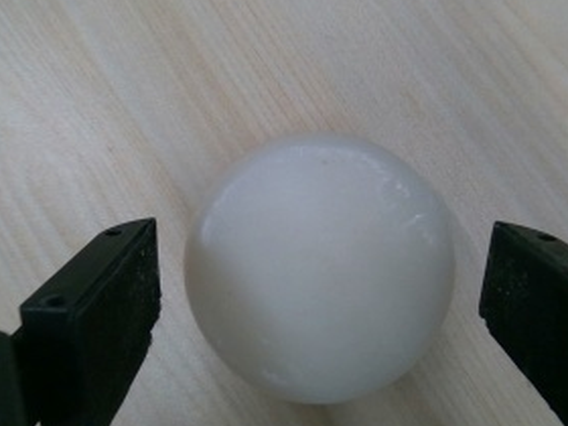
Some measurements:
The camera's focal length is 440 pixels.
Could you check which is nearer to the camera, the spot at 400,140 or the glossy white ball at 319,268?
Answer:
the glossy white ball at 319,268
Depth reading at the spot at 528,394 (meters)?
Answer:
0.137 m
how far between the glossy white ball at 319,268 and the spot at 61,335
Answer in meters.
Answer:
0.055 m
Which sits closer to the camera, the spot at 61,335 or the spot at 552,155, in this frame?
Answer:
the spot at 61,335
is the spot at 132,266 further away than 0.2 m from cam
Answer:
nope
If you measured straight from the spot at 400,140 to the spot at 132,266 with a ruler, what would you get (meters)?
Answer:
0.091 m
